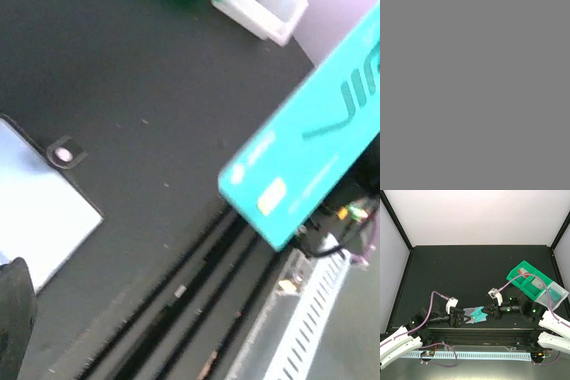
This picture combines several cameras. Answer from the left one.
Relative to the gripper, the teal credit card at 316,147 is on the right.
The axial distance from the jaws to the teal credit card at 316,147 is 5 cm.
